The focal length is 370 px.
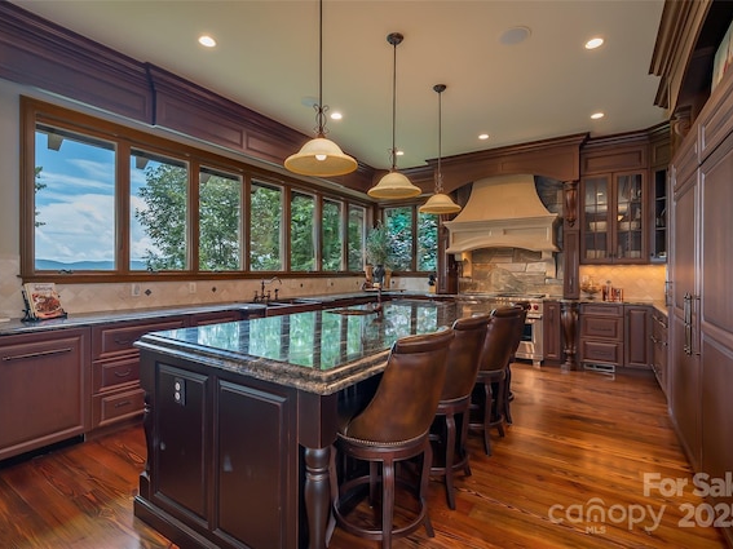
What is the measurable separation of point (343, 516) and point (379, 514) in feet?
0.84

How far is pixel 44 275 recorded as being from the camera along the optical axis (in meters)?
2.98

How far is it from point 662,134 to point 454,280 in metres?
3.28

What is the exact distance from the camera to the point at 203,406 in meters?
1.66

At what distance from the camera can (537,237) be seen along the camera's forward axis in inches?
216

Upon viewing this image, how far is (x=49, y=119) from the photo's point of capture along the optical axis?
3.04m

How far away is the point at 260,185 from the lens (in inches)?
199

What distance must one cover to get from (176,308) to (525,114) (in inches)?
168

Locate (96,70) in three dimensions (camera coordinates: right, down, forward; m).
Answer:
(-2.13, -1.61, 2.93)

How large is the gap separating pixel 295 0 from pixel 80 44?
68.2 inches

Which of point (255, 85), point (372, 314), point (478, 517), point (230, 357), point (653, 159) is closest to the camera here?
point (230, 357)

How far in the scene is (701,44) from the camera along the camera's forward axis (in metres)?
2.21

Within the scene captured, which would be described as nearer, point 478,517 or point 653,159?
point 478,517

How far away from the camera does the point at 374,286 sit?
6.55 metres

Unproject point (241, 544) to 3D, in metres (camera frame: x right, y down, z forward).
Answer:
(-0.52, 1.11, 1.54)

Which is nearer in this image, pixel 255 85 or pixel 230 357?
pixel 230 357

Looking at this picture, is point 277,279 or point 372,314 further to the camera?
point 277,279

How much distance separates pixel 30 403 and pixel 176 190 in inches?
93.2

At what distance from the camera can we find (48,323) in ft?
8.60

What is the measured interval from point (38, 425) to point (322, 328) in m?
2.07

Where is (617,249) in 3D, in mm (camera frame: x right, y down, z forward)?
(3346, -329, 5039)

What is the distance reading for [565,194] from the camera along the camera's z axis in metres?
5.20

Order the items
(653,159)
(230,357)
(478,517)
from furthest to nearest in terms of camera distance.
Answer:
(653,159), (478,517), (230,357)
